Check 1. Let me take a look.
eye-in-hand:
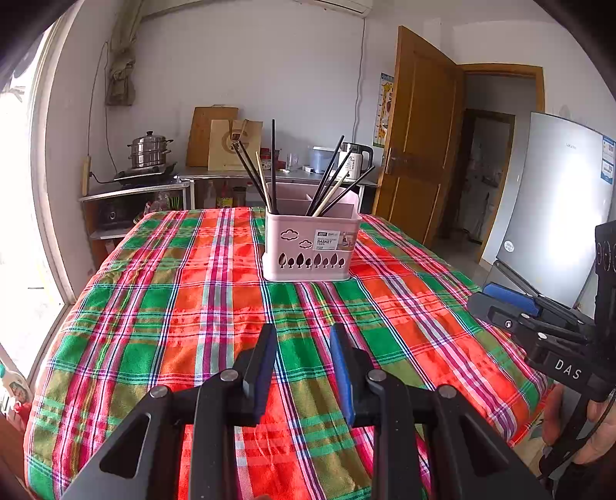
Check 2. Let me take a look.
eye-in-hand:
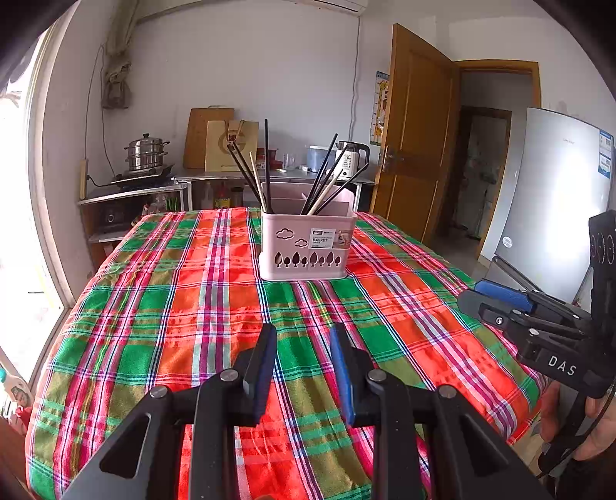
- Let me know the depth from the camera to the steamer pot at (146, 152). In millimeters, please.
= 1028
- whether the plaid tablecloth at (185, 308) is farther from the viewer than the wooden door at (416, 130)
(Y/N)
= N
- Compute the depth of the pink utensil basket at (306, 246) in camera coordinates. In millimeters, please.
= 365
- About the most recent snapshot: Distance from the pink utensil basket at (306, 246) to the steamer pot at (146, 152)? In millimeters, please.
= 1311
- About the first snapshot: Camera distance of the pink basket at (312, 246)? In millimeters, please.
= 365
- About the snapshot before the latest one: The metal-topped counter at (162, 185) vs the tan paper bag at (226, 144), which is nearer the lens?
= metal-topped counter
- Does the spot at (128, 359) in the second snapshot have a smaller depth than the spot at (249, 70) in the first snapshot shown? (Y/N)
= Y
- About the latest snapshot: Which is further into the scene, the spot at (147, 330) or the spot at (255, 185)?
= spot at (255, 185)
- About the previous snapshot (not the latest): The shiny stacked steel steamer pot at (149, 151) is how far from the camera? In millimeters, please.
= 1033
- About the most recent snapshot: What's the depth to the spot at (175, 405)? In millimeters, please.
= 61
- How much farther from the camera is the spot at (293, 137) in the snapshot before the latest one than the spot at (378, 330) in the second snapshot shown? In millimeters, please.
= 1233
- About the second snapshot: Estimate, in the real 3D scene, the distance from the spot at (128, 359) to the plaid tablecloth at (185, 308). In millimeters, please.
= 111
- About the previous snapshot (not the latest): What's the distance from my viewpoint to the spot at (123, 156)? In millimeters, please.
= 1177
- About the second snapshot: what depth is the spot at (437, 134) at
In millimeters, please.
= 1397
